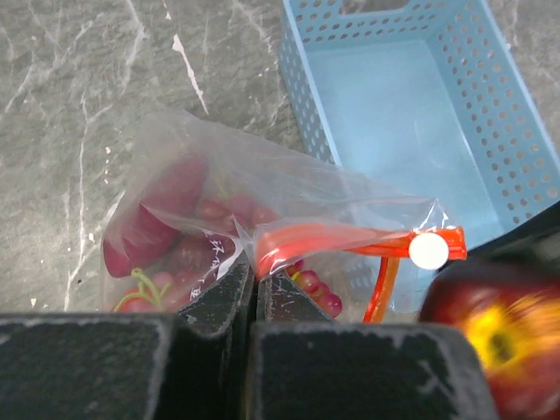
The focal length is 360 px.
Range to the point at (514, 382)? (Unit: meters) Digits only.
0.131
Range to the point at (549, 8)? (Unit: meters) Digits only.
0.503
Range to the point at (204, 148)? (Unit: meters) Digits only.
0.355
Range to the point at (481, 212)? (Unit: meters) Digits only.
0.391
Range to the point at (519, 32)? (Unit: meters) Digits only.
0.480
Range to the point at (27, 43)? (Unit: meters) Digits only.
0.349
